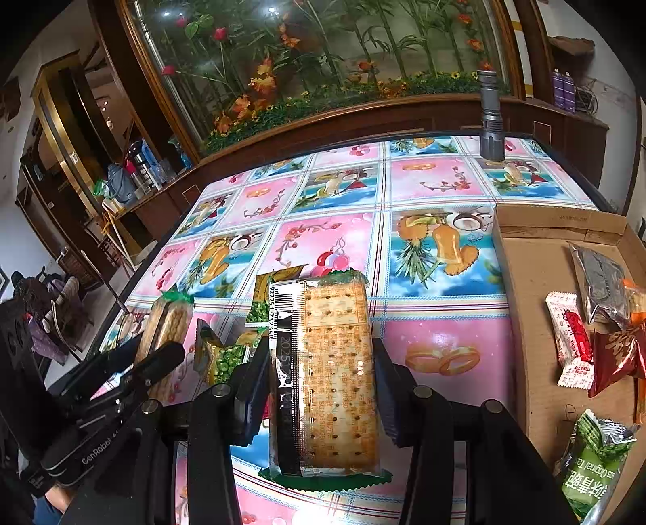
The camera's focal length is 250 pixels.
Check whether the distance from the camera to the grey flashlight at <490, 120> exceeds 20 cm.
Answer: yes
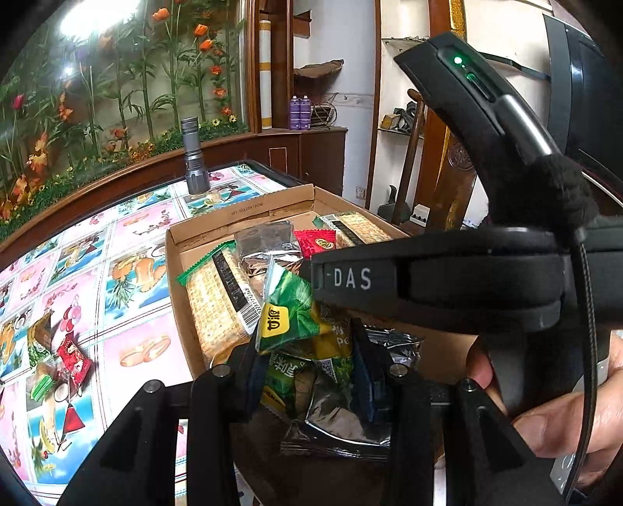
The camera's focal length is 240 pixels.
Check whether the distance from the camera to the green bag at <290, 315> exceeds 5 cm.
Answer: yes
